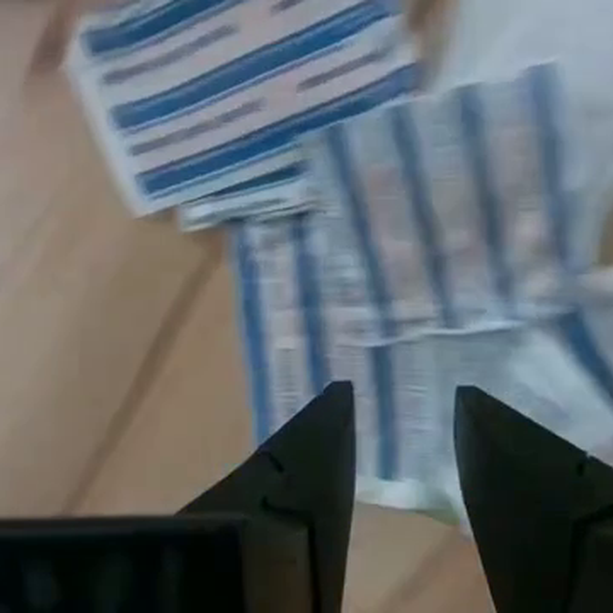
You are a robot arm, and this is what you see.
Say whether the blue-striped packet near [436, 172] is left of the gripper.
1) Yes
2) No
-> 2) No
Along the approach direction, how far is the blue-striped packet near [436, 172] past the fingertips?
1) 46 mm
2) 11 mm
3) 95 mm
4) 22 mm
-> 1) 46 mm
